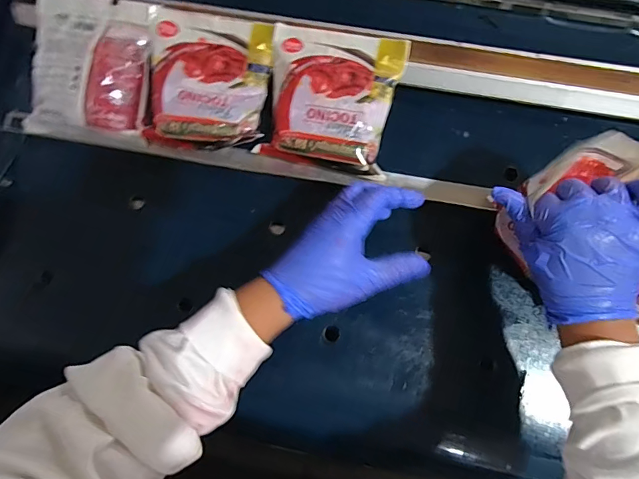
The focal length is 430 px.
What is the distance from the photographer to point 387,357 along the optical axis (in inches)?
18.01

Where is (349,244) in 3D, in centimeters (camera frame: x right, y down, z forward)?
(2.5, 0.4, 34.7)

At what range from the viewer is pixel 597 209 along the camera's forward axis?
295 millimetres

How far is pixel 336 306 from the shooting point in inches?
13.42

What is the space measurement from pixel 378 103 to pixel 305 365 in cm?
29.9

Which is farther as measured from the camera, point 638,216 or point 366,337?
point 366,337

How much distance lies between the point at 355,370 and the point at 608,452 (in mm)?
242

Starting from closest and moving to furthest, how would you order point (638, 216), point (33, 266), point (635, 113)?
point (638, 216) < point (635, 113) < point (33, 266)

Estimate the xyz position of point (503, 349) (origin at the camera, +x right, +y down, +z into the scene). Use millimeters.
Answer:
(198, 117, 451)

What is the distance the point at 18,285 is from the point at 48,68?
31.0 centimetres

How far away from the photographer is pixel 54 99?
503 millimetres

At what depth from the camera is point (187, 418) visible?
1.006ft

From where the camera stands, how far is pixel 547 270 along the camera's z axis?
0.311m

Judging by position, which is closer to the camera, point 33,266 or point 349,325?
point 349,325

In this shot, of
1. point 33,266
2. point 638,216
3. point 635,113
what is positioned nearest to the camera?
point 638,216

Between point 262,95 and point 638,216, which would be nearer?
point 638,216

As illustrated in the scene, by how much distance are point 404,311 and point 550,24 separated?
1.243 feet

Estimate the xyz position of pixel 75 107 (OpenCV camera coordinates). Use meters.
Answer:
(-0.273, -0.149, 0.499)

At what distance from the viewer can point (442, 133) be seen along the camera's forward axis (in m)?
0.489

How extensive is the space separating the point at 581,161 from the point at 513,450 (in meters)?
0.300

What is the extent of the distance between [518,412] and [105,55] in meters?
0.600

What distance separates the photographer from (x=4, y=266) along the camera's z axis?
1.931 feet

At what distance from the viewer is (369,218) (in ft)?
1.156
